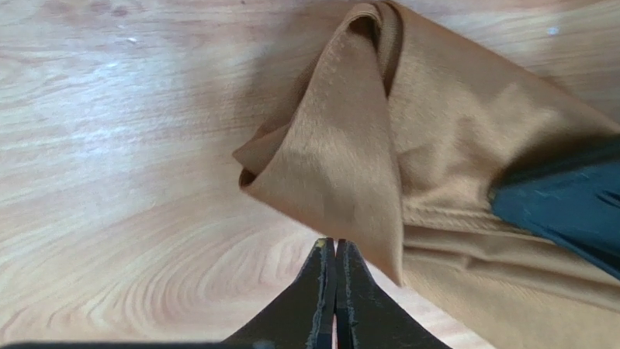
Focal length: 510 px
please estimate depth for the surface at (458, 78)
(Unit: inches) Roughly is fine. 6
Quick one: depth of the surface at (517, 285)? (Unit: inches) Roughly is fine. 8
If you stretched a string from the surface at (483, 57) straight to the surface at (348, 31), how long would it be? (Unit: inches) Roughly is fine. 2
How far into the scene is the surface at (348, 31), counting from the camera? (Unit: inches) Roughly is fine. 6
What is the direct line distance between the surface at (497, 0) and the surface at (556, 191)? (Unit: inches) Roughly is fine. 3
